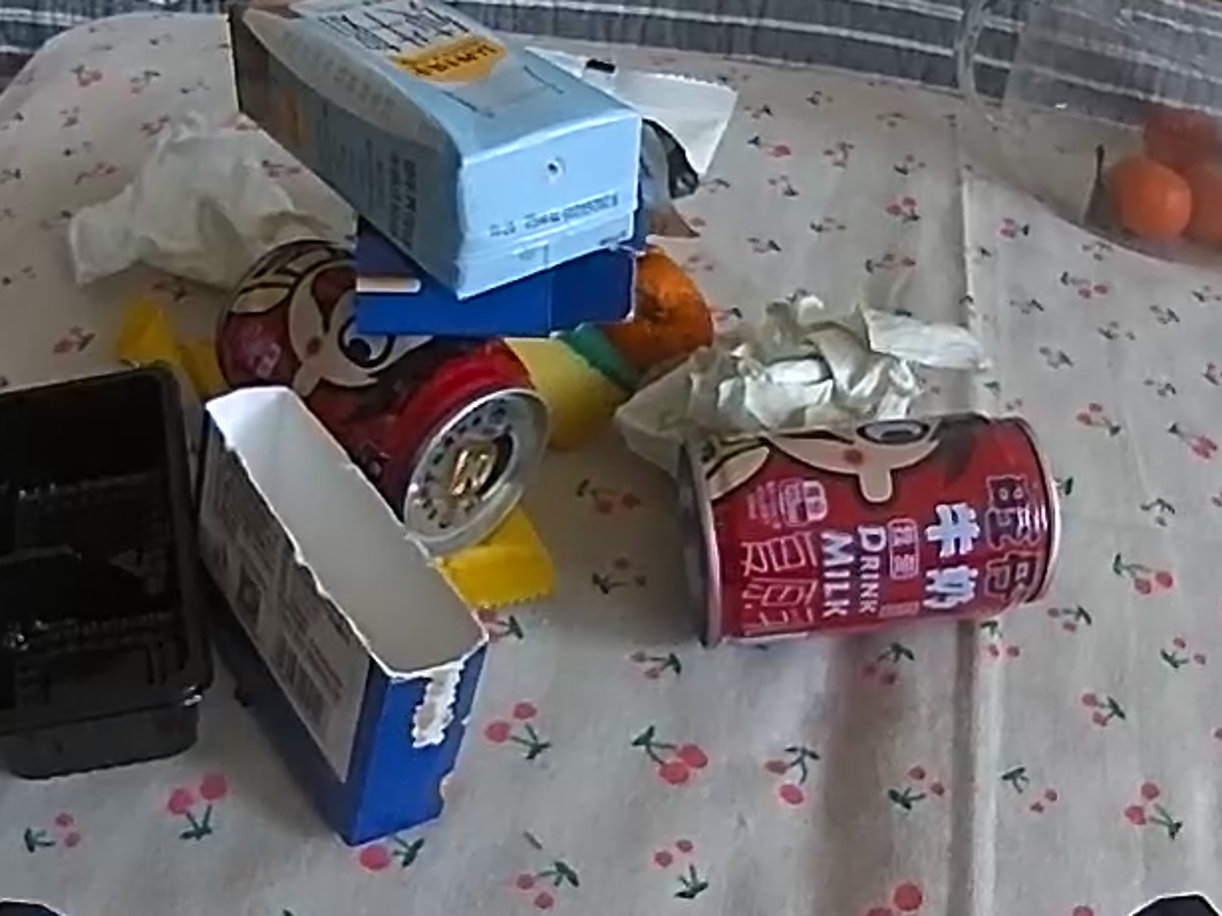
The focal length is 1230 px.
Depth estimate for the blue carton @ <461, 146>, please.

About 9.4 inches from the camera.

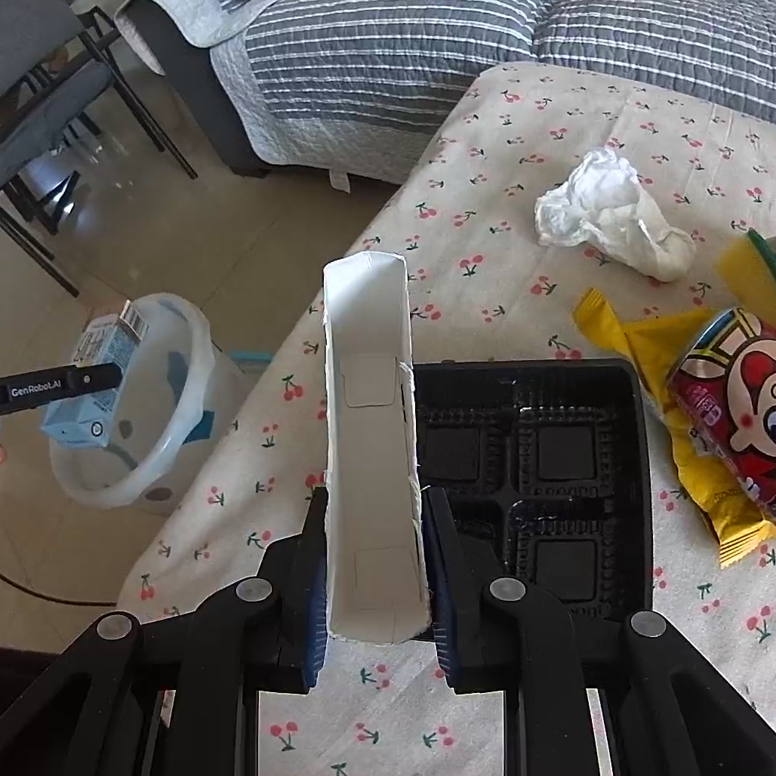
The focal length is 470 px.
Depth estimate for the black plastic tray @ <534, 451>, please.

About 7.9 inches from the camera.

